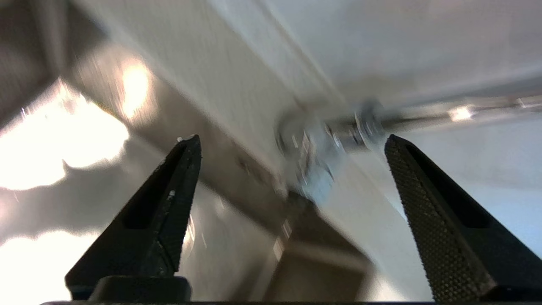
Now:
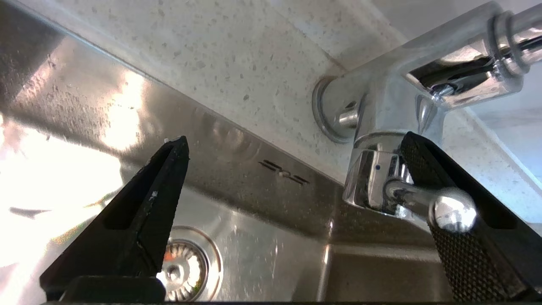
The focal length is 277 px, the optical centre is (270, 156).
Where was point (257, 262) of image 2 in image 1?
[218, 241]
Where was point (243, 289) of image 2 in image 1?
[202, 260]
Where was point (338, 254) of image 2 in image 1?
[285, 250]
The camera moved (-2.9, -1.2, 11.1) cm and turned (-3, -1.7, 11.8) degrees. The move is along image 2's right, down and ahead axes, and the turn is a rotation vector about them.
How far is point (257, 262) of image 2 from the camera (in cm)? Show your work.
In image 1: (218, 241)
Lens distortion: small
With the camera's turn undone = (218, 241) rotated by (3, 1.7, -11.8) degrees = (244, 233)
Parallax in y = 233 - 262 = -29 px
Pixels from centre = 233 - 156 = 77 px
Depth = (focal length · move down - pixels from centre · move ahead) / parallax = (277 · (-1.2) - 77 · 11.1) / (-29) = (-332.4 - 854.7) / (-29) = -1187.1 / (-29) = 40.9 cm
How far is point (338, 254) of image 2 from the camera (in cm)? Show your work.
In image 1: (285, 250)
Lens distortion: small
With the camera's turn undone = (285, 250) rotated by (3, 1.7, -11.8) degrees = (310, 229)
Parallax in x = 310 - 338 = -28 px
Pixels from centre = 310 - 270 = 40 px
Depth = (focal length · move right - pixels from centre · move ahead) / parallax = (277 · (-2.9) - 40 · 11.1) / (-28) = (-803.3 - 444) / (-28) = -1247.3 / (-28) = 44.5 cm
